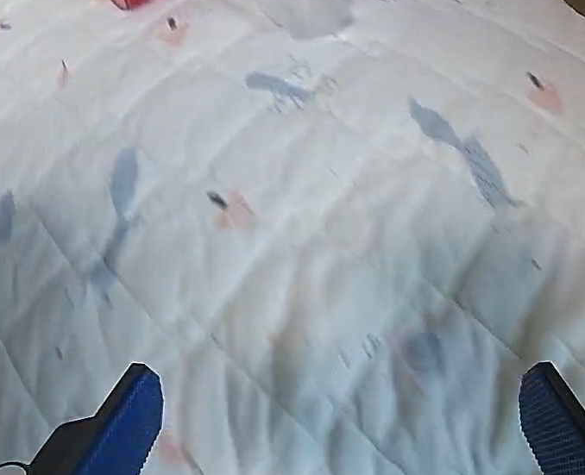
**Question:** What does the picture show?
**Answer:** A white quilted cloth with faded blue-grey and pinkish marks fills the view, with two dark blue gripper fingertips at the bottom corners and parts of a few objects at the top edge.

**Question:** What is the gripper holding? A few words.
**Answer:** Nothing, it's open and empty.

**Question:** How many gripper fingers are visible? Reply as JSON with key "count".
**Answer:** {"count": 2}

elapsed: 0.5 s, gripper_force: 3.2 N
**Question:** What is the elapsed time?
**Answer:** The elapsed time is 0.5 s.

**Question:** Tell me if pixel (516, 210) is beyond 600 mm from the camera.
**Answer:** no

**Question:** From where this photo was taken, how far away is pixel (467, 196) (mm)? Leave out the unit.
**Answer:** 267

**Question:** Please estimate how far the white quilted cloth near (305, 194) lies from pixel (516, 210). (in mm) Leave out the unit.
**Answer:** 112

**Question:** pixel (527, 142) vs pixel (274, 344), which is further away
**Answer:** pixel (527, 142)

